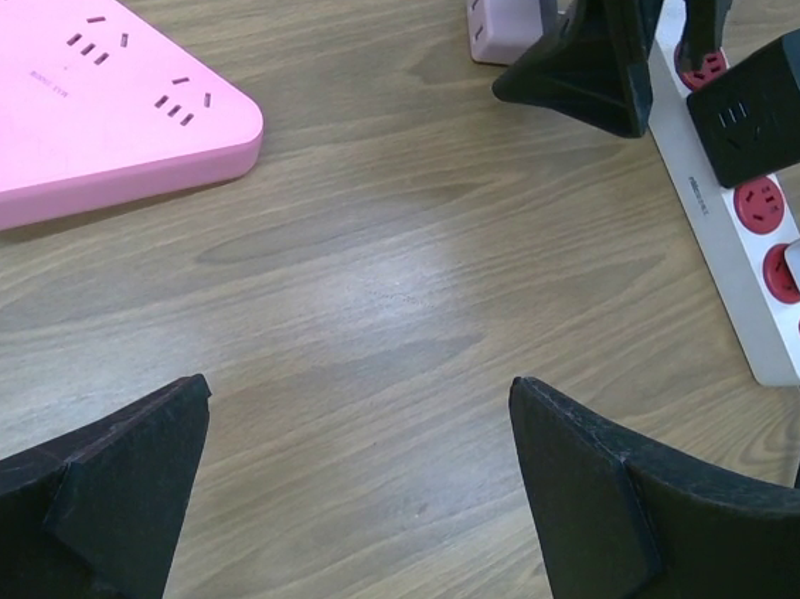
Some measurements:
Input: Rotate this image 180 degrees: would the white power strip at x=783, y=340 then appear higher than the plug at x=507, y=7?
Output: yes
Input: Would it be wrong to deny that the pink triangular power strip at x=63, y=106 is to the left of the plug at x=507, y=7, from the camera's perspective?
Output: yes
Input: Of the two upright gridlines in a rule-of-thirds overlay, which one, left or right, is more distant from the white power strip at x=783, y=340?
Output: left
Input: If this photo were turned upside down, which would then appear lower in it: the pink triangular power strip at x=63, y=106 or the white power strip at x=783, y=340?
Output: the pink triangular power strip
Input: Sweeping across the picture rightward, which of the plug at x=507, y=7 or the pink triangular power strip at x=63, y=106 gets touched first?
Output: the pink triangular power strip
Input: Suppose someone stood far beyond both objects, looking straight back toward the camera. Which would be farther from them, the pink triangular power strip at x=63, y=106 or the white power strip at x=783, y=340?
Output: the pink triangular power strip
